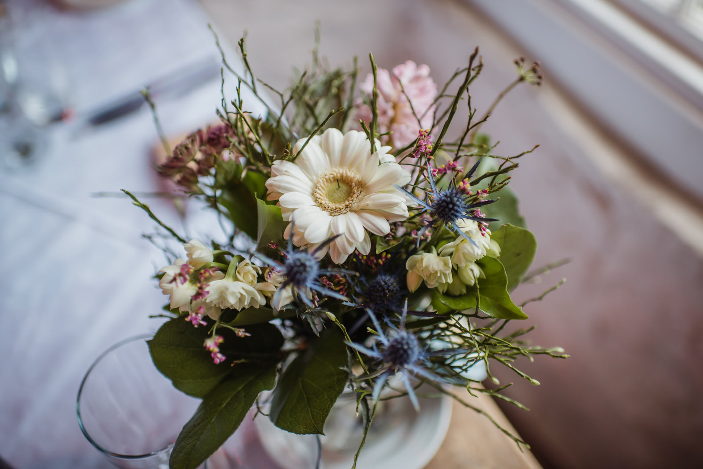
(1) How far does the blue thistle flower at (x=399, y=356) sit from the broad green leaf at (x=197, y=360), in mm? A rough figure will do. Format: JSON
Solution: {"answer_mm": 141}
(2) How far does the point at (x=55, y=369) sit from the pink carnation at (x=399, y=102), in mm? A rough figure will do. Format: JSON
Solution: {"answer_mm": 434}
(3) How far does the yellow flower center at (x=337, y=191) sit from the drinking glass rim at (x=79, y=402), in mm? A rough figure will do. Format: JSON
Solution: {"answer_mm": 237}
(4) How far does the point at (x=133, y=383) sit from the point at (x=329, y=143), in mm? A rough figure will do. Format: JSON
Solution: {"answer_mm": 251}
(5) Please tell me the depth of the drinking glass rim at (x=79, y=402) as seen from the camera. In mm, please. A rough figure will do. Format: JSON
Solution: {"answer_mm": 405}
